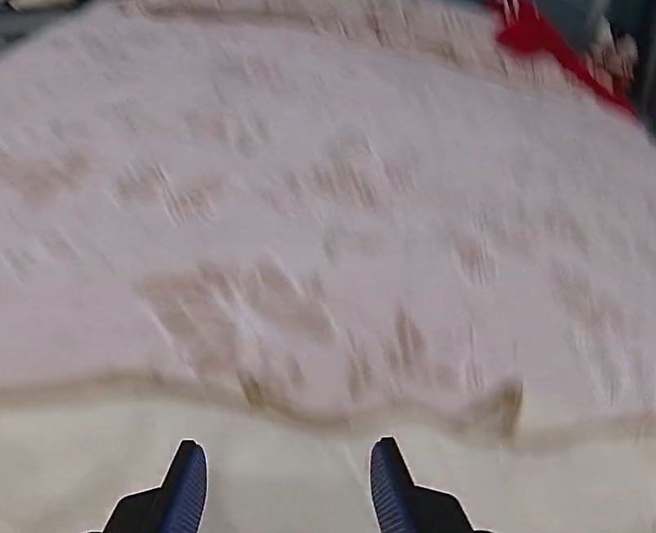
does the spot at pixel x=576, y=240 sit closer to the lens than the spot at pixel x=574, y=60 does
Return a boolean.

True

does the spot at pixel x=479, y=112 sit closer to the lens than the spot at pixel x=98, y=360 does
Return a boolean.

False

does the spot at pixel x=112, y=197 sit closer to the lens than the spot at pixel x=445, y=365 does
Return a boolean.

False

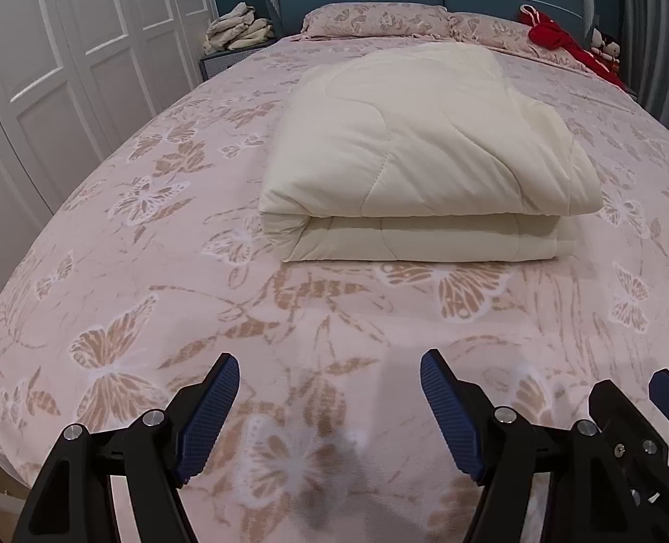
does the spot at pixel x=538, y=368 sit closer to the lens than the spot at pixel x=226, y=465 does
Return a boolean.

False

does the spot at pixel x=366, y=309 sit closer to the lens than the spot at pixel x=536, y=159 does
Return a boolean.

False

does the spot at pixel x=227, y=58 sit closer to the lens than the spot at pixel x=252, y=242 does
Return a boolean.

False

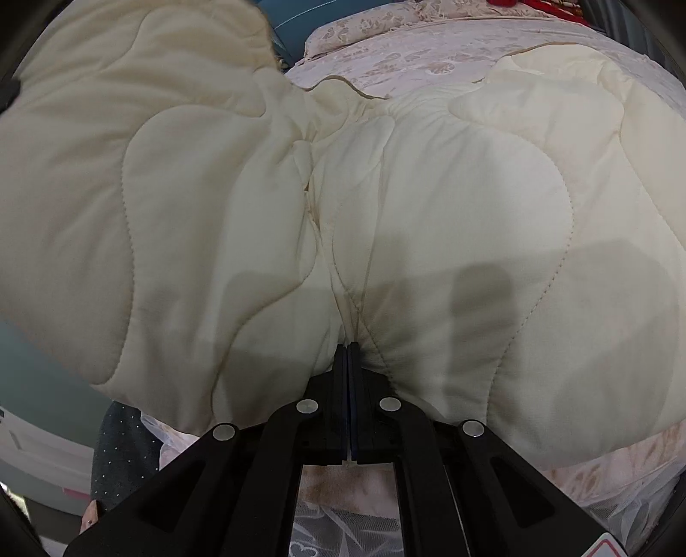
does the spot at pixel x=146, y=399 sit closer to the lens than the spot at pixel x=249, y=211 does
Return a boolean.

True

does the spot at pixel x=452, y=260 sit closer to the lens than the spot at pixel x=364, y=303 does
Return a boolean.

True

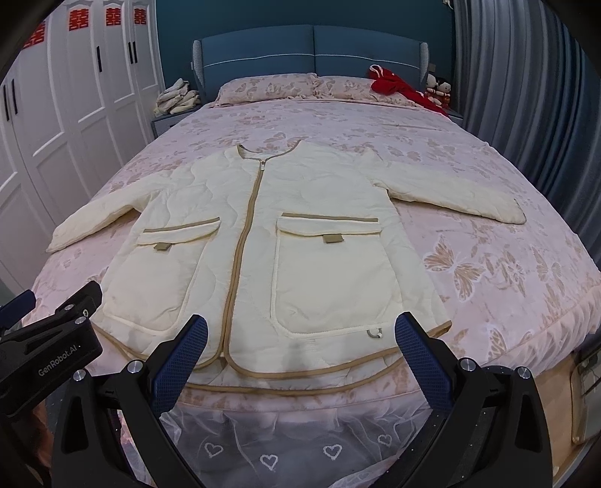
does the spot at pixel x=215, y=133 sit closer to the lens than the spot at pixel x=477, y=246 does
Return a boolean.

False

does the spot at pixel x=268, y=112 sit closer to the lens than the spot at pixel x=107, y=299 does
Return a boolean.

False

